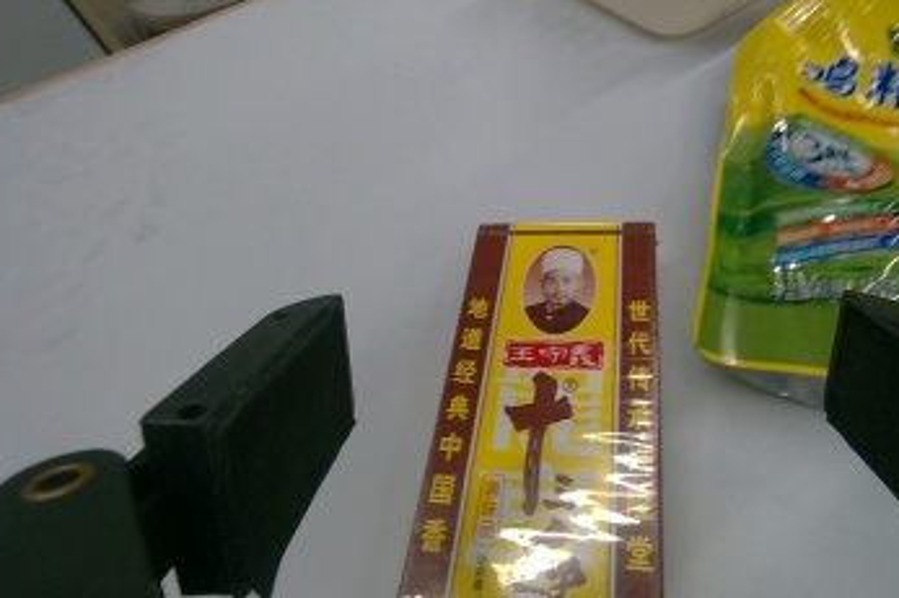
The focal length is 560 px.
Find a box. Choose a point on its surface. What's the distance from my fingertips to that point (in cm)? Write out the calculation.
Where the fingertips would meet: pixel (577, 324), depth ≈ 11.4 cm
Box: pixel (550, 431), depth ≈ 14.3 cm
Forward = object depth − fingertip depth = 14.3 − 11.4 = 2.9 cm
Right of the fingertips ≈ -0.4 cm
Down from the fingertips ≈ 2.9 cm
Straight-line distance = √(forward² + right² + down²) = √(2.9² + (-0.4)² + 2.9²) = 4.1 cm
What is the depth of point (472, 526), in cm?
13.1
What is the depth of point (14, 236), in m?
0.256
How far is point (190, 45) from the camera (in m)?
0.347
